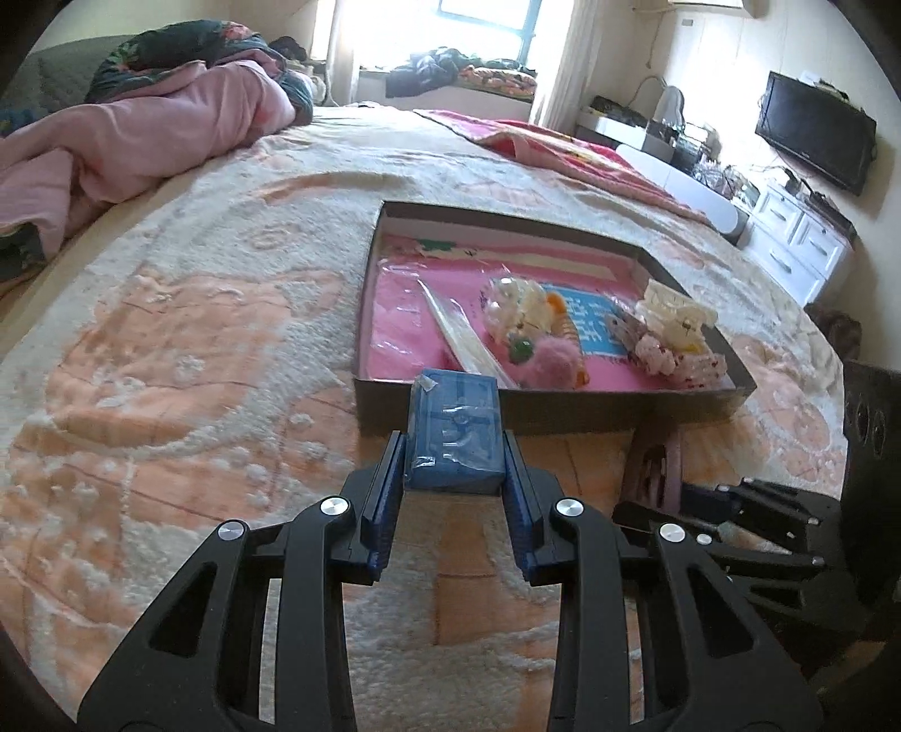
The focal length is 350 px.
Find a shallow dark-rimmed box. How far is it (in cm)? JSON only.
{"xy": [530, 410], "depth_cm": 16.3}
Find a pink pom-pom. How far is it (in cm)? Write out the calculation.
Position in the image: (552, 367)
Edge pixels: (528, 359), (578, 368)
Size in the image = sqrt((578 - 528)^2 + (368 - 359)^2) = 51 px
Physical size ≈ 2.8 cm
Depth = focal length * physical size / size in the image = 350 * 2.8 / 51 = 19.2 cm
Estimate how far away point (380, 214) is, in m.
0.277
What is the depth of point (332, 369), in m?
0.194
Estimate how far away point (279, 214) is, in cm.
34.5
